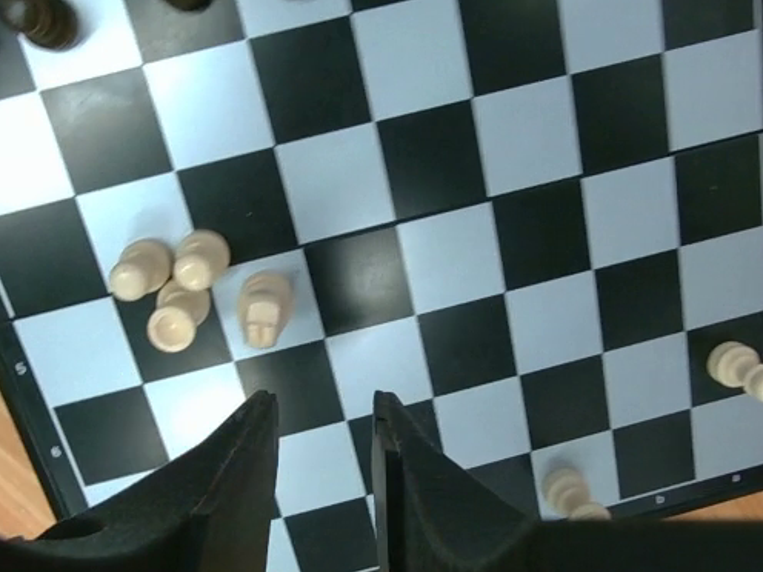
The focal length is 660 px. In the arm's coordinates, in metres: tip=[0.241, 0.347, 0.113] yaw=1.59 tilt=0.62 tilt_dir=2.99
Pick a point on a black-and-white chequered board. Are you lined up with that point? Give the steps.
Black-and-white chequered board: at (473, 137)
Going straight down, the gripper lands at: (307, 321)
Gap right in the image ~ 0.053 m
Gap up in the image ~ 0.059 m
Image right, in the arm's axes = (cos(yaw), sin(yaw)) = (cos(1.59), sin(1.59)) = (-0.019, 1.000)
Image up, in the arm's axes = (-sin(yaw), cos(yaw)) = (-1.000, -0.019)
Move = gap right * image right + gap up * image up = 0.053 * (-0.019, 1.000) + 0.059 * (-1.000, -0.019) = (-0.060, 0.052) m
New position = tip + move = (0.241, 0.347) + (-0.060, 0.052) = (0.181, 0.399) m
Distance to move = sqrt((-0.060)**2 + 0.052**2) = 0.079 m
Lined up (within 0.02 m)? 0.079 >= 0.02, so no
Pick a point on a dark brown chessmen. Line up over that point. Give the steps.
Dark brown chessmen: at (37, 14)
Going straight down, the gripper lands at: (307, 321)
Gap right in the image ~ -0.068 m
Gap up in the image ~ 0.089 m
Image right, in the arm's axes = (cos(yaw), sin(yaw)) = (cos(1.59), sin(1.59)) = (-0.019, 1.000)
Image up, in the arm's axes = (-sin(yaw), cos(yaw)) = (-1.000, -0.019)
Move = gap right * image right + gap up * image up = -0.068 * (-0.019, 1.000) + 0.089 * (-1.000, -0.019) = (-0.088, -0.070) m
New position = tip + move = (0.241, 0.347) + (-0.088, -0.070) = (0.153, 0.277) m
Distance to move = sqrt((-0.088)**2 + (-0.070)**2) = 0.112 m
Lined up to begin with (within 0.02 m)? 0.112 >= 0.02, so no
